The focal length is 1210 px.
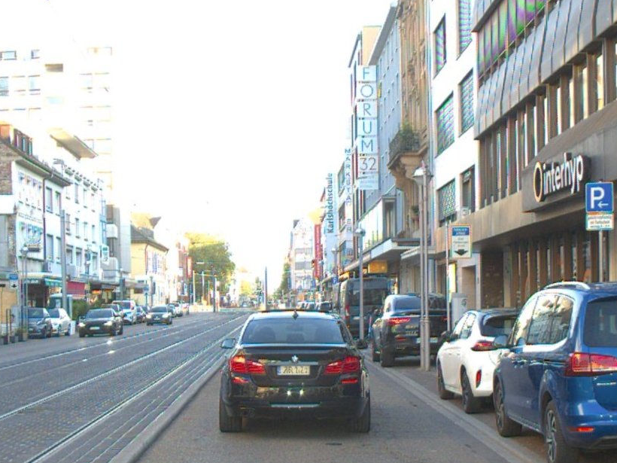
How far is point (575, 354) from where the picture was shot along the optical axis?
36.8 ft

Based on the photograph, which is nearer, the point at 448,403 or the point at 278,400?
the point at 278,400

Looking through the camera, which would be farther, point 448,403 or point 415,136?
point 415,136

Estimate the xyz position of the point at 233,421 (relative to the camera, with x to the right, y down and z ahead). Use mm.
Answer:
(-896, 2174, 14471)

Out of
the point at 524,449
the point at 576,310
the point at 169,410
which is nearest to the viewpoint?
the point at 576,310

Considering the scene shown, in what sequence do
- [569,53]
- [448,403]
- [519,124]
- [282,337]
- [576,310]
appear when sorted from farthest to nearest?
[519,124], [569,53], [448,403], [282,337], [576,310]

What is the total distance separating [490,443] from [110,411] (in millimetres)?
5955

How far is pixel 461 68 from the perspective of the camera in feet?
146

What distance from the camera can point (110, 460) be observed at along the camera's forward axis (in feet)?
37.8

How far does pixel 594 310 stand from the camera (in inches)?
441

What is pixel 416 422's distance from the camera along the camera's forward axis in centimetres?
1609

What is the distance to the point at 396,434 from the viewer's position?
14.8 metres

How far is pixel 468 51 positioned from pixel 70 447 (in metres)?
32.4

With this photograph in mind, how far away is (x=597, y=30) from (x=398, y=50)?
1624 inches

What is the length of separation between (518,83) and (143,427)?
68.8ft

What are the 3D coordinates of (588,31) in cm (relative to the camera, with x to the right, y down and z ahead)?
(591, -402, 2600)

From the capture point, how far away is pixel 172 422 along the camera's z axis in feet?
51.3

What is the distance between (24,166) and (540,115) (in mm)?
53187

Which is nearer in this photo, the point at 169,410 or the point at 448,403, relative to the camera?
the point at 169,410

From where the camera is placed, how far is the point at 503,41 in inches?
1458

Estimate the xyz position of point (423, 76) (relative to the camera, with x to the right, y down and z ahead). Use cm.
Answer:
(520, -666, 5548)

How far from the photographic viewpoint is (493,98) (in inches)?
1463

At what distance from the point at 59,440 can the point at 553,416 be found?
18.0 feet
